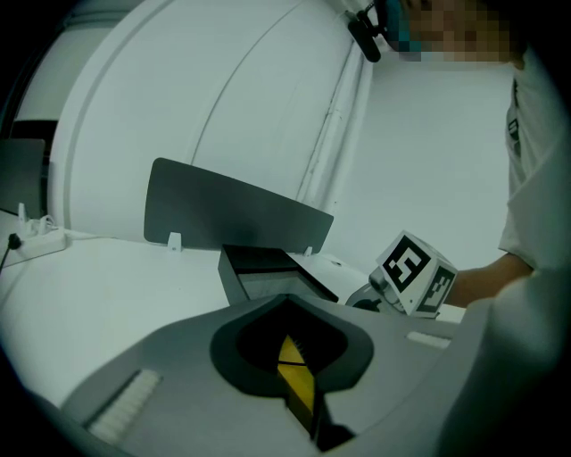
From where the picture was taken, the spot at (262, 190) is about 0.441 metres away.
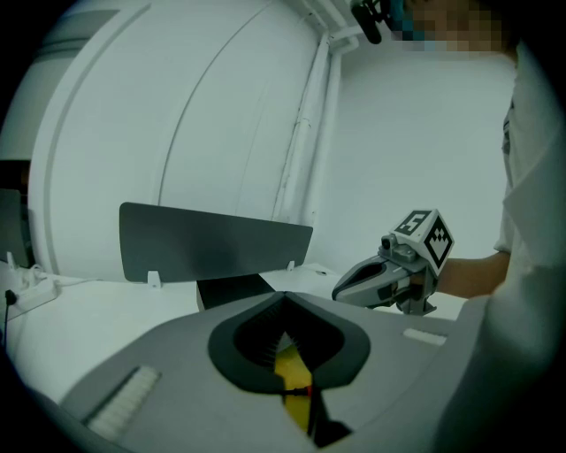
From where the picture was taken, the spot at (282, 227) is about 0.587 metres away.
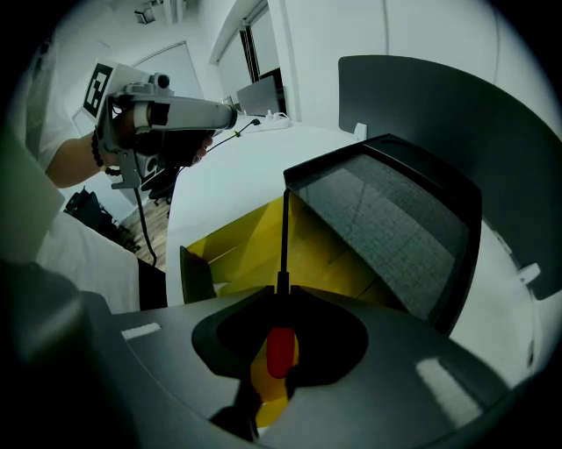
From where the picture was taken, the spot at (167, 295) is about 0.151 metres away.
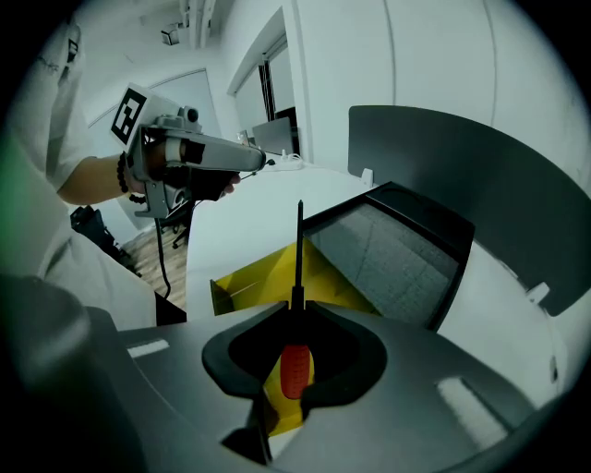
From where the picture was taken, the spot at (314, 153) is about 0.750 metres away.
